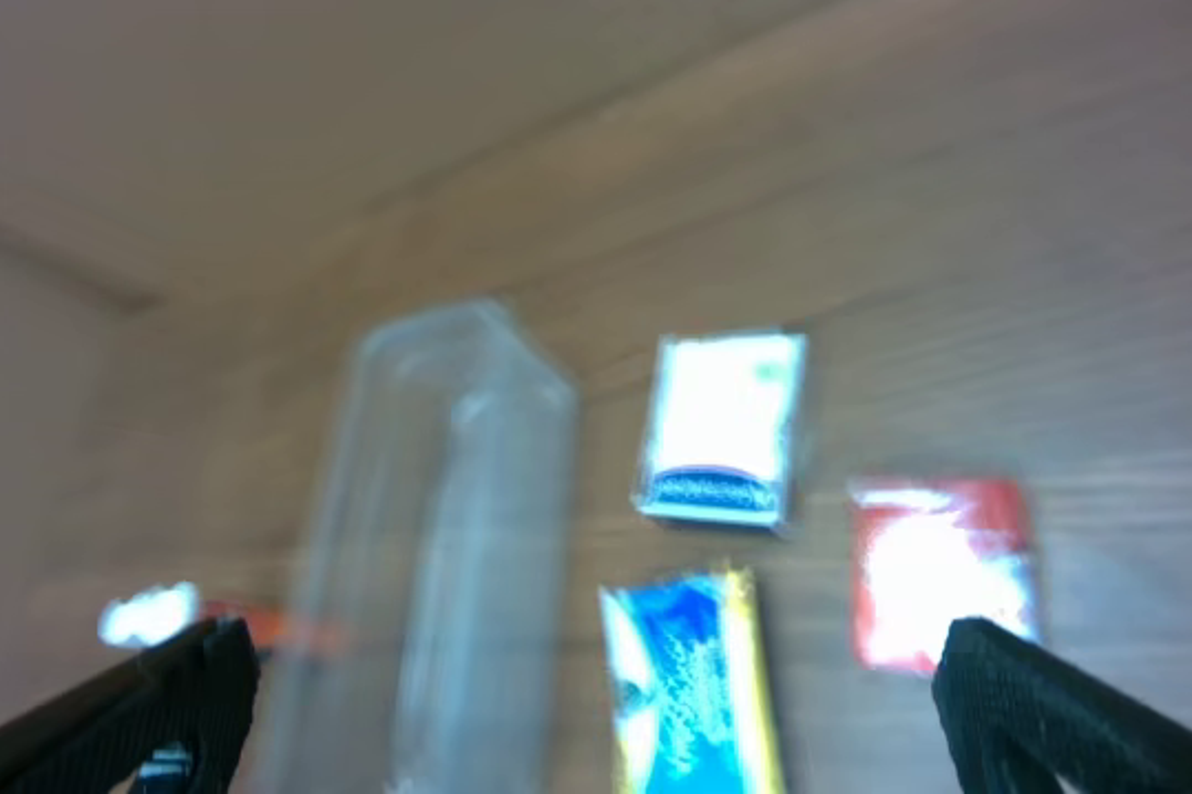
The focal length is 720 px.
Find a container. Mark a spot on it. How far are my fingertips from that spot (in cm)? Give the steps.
Where the fingertips would meet: at (584, 656), depth ≈ 9.5 cm
Container: at (412, 717), depth ≈ 48.8 cm
Ahead = object depth - fingertip depth = 48.8 - 9.5 = 39.3 cm
Right of the fingertips ≈ -11.8 cm
Down from the fingertips ≈ 18.7 cm
Total distance = √(ahead² + right² + down²) = √(39.3² + (-11.8)² + 18.7²) = 45.1 cm
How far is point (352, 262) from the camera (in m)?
0.750
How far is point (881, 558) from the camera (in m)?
0.342
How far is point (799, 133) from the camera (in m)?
0.499
